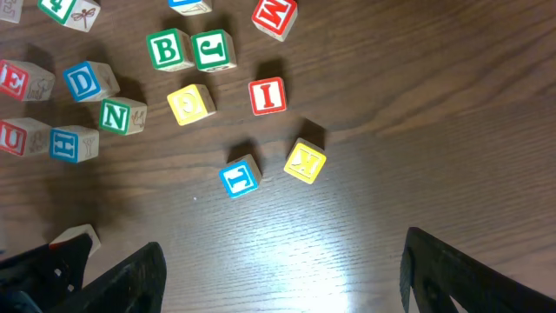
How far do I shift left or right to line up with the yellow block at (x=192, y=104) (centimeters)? left: 7.7
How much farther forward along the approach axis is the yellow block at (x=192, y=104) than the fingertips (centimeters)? 18.3
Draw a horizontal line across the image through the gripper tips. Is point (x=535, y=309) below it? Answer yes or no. Yes
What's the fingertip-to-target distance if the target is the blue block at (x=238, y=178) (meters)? 0.180
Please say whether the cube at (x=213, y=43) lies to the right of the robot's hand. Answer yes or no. No
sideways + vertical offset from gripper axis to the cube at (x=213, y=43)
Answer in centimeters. left: 5.6 / up: 5.8
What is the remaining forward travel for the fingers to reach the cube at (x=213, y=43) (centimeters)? 19.3
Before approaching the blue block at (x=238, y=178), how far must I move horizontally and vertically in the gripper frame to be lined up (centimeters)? left: 3.6 / down: 6.2
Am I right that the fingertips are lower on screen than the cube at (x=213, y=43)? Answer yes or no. Yes
